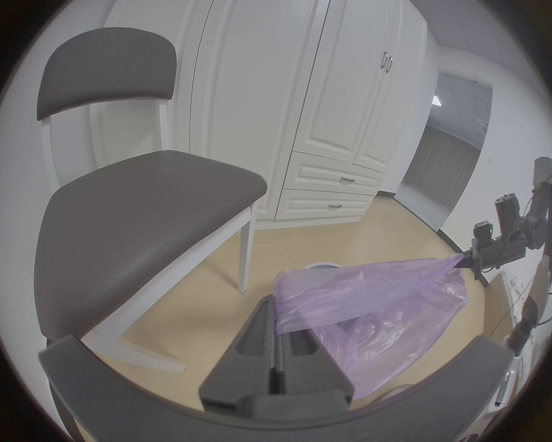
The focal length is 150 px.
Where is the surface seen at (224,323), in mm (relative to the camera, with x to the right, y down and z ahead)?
(-168, 333, 416)

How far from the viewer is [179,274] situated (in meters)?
0.17

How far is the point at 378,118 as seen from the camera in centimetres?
60.3

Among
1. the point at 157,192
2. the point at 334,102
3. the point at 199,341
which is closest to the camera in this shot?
the point at 157,192

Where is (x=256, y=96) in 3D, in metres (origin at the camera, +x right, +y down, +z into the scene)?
(-0.066, -0.427, 0.417)

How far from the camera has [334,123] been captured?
0.57m

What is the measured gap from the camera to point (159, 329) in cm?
33.3

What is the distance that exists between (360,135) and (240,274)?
851mm

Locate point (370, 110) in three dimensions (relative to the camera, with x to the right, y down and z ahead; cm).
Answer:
(47.8, -55.8, 56.4)

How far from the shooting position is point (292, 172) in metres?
0.66

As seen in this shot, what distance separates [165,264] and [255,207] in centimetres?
22.0

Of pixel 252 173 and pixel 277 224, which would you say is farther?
pixel 277 224

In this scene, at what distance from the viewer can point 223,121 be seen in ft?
1.44

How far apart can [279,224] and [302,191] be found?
9.18 inches

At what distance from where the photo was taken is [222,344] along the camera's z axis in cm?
36.2

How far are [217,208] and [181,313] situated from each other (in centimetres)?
46.2

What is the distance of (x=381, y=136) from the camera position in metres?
0.68

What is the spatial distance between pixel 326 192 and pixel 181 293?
2.740ft

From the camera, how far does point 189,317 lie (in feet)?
1.31

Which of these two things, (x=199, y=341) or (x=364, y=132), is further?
(x=364, y=132)

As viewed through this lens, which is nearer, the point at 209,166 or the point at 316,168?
the point at 209,166

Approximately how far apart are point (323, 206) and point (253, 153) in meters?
0.52

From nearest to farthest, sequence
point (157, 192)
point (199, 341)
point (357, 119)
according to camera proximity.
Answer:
point (157, 192)
point (199, 341)
point (357, 119)
